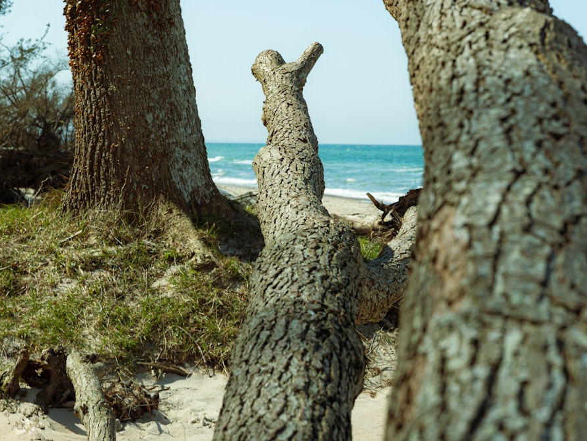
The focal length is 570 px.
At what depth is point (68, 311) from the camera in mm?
4517

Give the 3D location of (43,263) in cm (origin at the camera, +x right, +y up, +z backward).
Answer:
(-221, -38, -506)

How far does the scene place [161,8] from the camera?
5.49 m

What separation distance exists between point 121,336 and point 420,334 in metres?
3.59

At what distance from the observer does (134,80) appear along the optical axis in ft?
17.8

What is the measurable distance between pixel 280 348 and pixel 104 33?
4131mm

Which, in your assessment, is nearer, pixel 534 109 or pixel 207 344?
pixel 534 109

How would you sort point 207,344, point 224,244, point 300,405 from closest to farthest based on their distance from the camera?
1. point 300,405
2. point 207,344
3. point 224,244

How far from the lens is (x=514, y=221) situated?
3.95 ft

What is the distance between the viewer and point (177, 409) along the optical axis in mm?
3917

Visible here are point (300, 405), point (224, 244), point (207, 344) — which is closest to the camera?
point (300, 405)

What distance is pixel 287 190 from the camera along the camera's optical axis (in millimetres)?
4079

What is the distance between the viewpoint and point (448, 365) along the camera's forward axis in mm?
1094

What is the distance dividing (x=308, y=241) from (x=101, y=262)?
262 cm

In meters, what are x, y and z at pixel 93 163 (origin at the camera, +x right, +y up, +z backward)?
(-1.94, 0.55, -5.56)

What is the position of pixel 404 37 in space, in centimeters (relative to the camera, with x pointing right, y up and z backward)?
(38, 63, -195)

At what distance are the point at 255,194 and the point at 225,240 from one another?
1.79 metres

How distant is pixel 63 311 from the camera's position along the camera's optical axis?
4.51 metres

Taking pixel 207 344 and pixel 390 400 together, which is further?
pixel 207 344

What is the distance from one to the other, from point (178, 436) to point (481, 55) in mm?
3014

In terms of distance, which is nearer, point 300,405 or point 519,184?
point 519,184

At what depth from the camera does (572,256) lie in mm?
1145

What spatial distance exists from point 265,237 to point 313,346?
5.69ft
